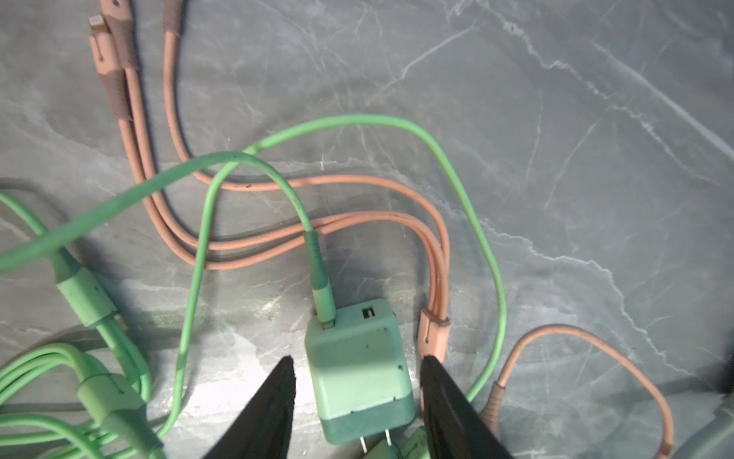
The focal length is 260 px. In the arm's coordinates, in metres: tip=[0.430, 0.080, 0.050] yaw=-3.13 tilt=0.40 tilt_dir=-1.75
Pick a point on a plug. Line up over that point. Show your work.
Plug: pixel (358, 365)
Going straight down, the gripper lands at: (355, 368)
Gap right in the image ≈ 0.002 m
Gap up in the image ≈ 0.001 m
Image right, in the arm's axes = (cos(yaw), sin(yaw)) = (cos(-3.13), sin(-3.13)) = (-1.000, -0.012)
Image up, in the arm's axes = (-sin(yaw), cos(yaw)) = (0.012, -1.000)
Move = gap right · image right + gap up · image up = 0.002 · (-1.000, -0.012) + 0.001 · (0.012, -1.000) = (-0.002, -0.001) m
Target = tip + move = (0.430, 0.080) + (-0.002, -0.001) = (0.428, 0.079) m
Length of the move = √((-0.002)² + (-0.001)²) = 0.002 m
Already lined up (within 0.02 m)? 0.002 < 0.02, so yes
